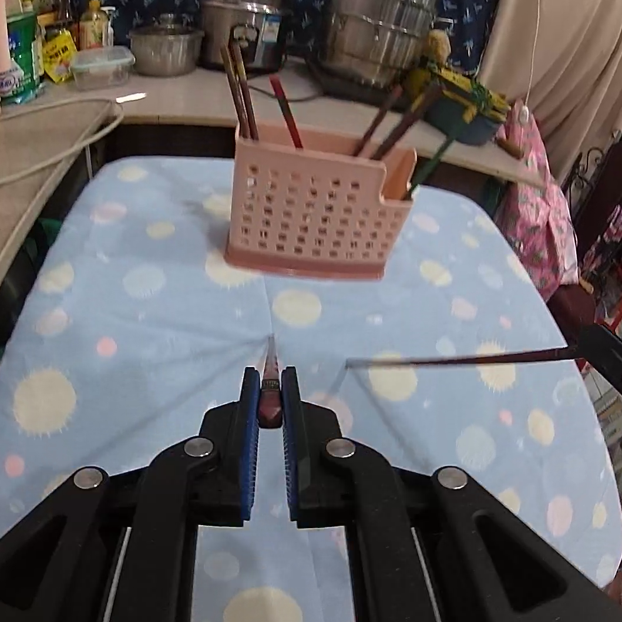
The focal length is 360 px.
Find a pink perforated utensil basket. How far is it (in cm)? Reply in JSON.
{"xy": [313, 213], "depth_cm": 34.4}
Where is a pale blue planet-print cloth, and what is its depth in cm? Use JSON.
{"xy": [137, 332], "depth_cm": 31.7}
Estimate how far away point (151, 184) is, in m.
0.483
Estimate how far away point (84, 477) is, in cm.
6.3
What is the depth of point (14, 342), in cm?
28.2
